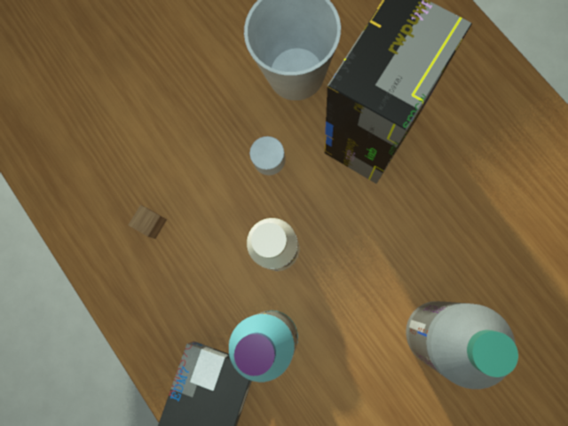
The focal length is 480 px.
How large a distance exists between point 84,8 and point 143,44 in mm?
87

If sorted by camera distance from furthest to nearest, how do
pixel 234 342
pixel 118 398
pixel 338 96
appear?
pixel 118 398 → pixel 234 342 → pixel 338 96

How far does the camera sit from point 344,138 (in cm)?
43.1

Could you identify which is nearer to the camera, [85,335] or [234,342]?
[234,342]

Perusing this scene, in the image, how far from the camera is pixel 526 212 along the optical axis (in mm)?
494

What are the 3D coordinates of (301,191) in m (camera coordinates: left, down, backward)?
(-0.018, -0.023, -0.514)

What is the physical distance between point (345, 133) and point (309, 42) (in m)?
0.155

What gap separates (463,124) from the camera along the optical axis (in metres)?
0.513

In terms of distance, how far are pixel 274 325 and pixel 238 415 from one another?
0.126 metres

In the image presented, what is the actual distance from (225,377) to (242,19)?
0.387 metres

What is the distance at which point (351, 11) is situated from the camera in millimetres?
543

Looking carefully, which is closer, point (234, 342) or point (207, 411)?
point (234, 342)

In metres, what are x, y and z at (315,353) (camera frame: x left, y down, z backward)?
(-0.032, 0.141, -0.487)

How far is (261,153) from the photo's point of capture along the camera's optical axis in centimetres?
49.6

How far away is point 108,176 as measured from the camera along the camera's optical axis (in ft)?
1.744

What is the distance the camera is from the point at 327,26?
0.472 meters

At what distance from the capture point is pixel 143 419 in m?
1.336
